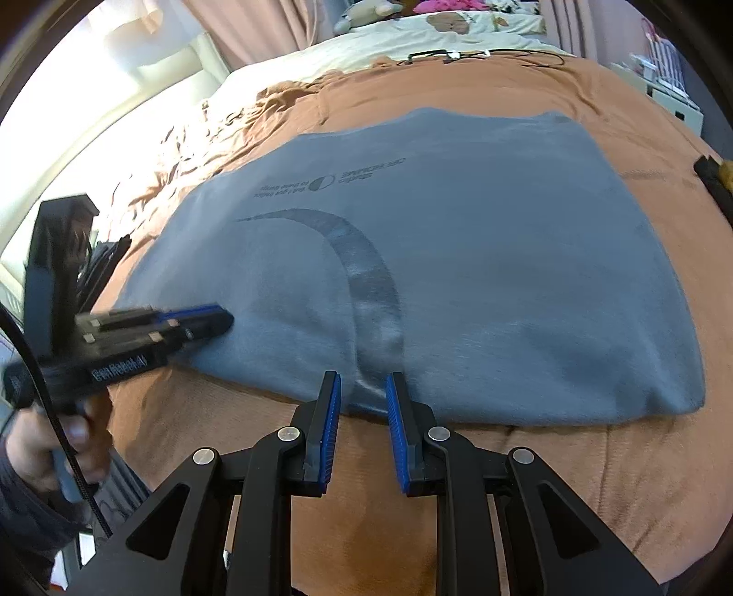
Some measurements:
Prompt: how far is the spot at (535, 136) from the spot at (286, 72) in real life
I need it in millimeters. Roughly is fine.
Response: 992

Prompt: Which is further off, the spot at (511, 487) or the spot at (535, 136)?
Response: spot at (535, 136)

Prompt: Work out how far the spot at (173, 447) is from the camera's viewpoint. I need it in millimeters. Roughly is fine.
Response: 176

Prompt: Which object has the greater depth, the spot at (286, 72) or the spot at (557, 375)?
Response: spot at (286, 72)

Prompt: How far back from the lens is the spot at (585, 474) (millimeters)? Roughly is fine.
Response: 91

